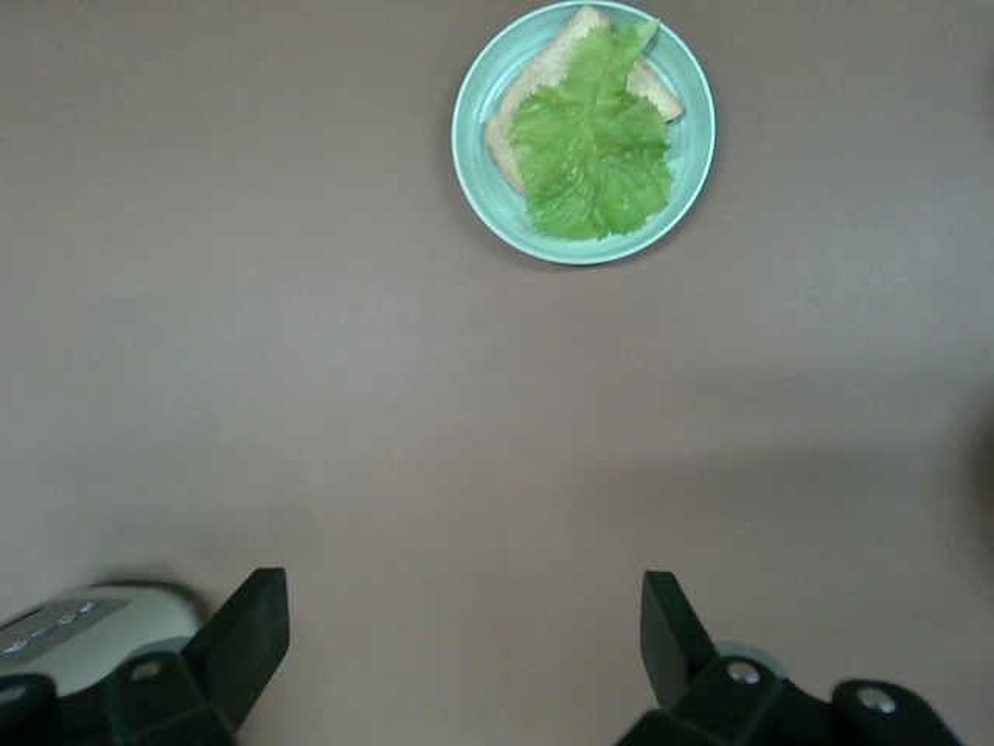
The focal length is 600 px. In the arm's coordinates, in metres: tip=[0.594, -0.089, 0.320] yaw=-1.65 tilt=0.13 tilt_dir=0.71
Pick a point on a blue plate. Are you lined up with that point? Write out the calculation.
Blue plate: at (499, 205)
Spot straight below the gripper: (527, 455)
Offset right in the picture ≈ -0.017 m
Offset up in the picture ≈ 0.201 m
Picture right, in the arm's axes = (cos(yaw), sin(yaw)) = (cos(-1.65), sin(-1.65)) = (-0.079, -0.997)
Picture up, in the arm's axes = (-sin(yaw), cos(yaw)) = (0.997, -0.079)
Move = offset right * picture right + offset up * picture up = -0.017 * (-0.079, -0.997) + 0.201 * (0.997, -0.079) = (0.202, 0.001) m
New position = tip + move = (0.594, -0.089) + (0.202, 0.001) = (0.796, -0.088) m
Length of the move = sqrt(0.202^2 + 0.001^2) = 0.202 m
Lined up (within 0.02 m)? 0.202 >= 0.02, so no
